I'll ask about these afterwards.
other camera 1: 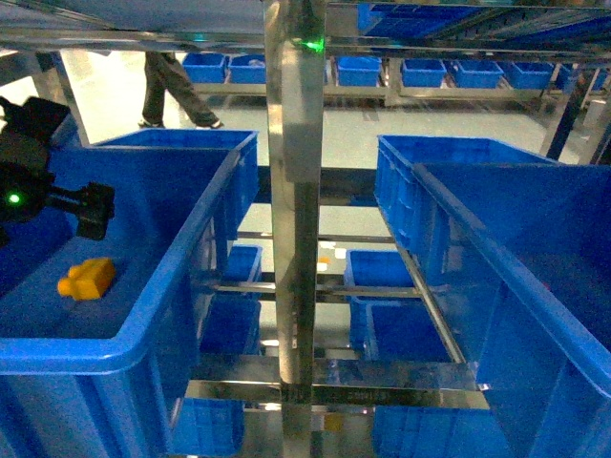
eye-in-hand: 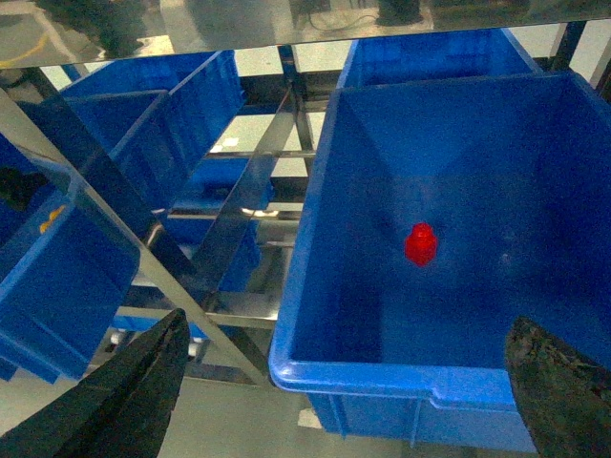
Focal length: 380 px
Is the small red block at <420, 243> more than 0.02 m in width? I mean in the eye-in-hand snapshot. Yes
